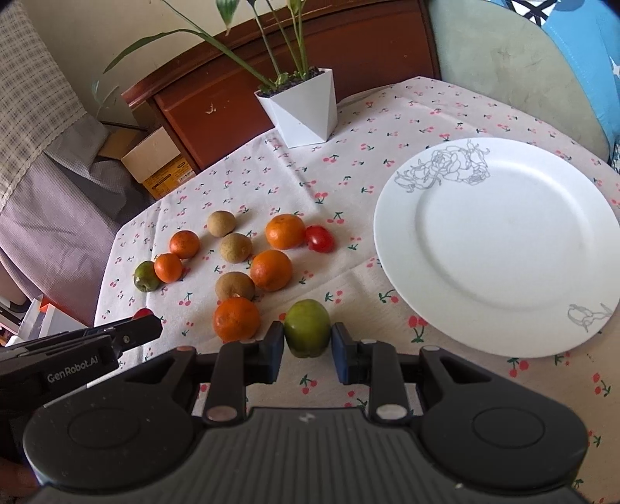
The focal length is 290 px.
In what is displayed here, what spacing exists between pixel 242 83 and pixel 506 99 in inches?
15.12

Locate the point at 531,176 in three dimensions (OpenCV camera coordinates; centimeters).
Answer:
(19.4, -7.2, 18.5)

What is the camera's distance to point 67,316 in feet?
1.169

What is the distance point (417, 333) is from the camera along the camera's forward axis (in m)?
0.160

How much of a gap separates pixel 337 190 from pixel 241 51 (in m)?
0.242

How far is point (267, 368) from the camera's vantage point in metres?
0.095

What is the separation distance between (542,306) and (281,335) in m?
0.154

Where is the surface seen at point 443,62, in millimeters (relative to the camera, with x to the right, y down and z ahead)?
(241, -348, 377)

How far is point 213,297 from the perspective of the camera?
0.780ft

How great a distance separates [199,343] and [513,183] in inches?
11.38

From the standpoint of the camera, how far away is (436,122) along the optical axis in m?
0.289

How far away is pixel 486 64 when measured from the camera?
28.7 cm

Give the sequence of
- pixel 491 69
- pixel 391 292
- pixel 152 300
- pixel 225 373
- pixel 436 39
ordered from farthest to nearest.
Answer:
1. pixel 436 39
2. pixel 491 69
3. pixel 152 300
4. pixel 391 292
5. pixel 225 373

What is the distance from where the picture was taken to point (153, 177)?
0.523 meters

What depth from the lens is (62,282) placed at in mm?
445

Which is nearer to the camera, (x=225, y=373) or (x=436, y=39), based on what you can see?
(x=225, y=373)

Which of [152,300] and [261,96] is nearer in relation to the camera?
[152,300]

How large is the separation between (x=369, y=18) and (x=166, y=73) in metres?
0.298

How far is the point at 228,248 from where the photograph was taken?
0.773 feet

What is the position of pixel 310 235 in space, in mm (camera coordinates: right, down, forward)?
(4, -19, 224)

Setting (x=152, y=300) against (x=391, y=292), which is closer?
(x=391, y=292)

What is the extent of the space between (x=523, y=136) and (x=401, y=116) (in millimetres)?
159

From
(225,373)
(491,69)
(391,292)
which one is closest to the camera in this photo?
(225,373)
